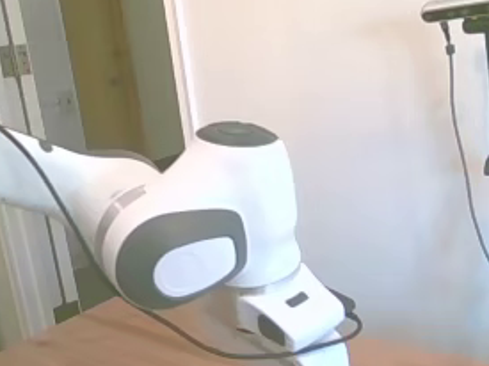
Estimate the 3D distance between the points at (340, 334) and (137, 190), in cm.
21.8
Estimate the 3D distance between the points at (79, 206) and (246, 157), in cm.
16.6
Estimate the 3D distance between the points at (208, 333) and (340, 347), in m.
0.178
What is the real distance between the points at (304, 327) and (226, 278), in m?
0.082
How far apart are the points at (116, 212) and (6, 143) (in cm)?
10.6
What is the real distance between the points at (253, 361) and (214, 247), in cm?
18.1
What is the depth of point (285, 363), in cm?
63.5
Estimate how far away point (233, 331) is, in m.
0.693
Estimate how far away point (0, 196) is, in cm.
58.0
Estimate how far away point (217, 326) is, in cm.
71.7
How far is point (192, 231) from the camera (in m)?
0.538
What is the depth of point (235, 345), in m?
0.700
